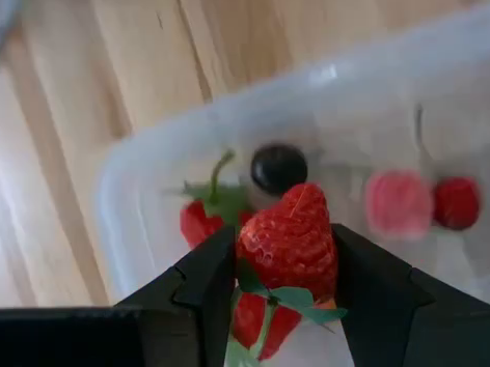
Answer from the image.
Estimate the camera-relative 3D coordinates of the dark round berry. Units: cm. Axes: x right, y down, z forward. (1.0, -0.8, 15.7)
